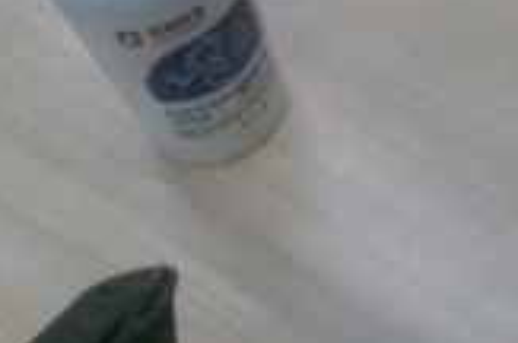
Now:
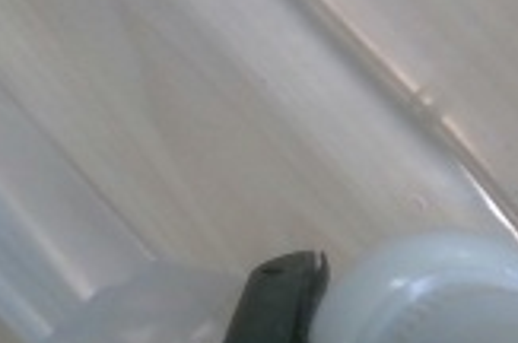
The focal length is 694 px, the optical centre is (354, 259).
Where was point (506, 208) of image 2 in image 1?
out of view
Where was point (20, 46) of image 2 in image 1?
out of view
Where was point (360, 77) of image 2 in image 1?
out of view
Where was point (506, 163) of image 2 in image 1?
out of view
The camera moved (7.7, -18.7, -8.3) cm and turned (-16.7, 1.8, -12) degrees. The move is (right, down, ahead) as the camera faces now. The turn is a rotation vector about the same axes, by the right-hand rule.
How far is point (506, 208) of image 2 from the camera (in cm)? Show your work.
In image 1: out of view, so can't triangulate
Depth by eye: about 21.5 cm
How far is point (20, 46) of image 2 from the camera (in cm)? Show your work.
In image 1: out of view, so can't triangulate
Depth by eye: about 22.0 cm
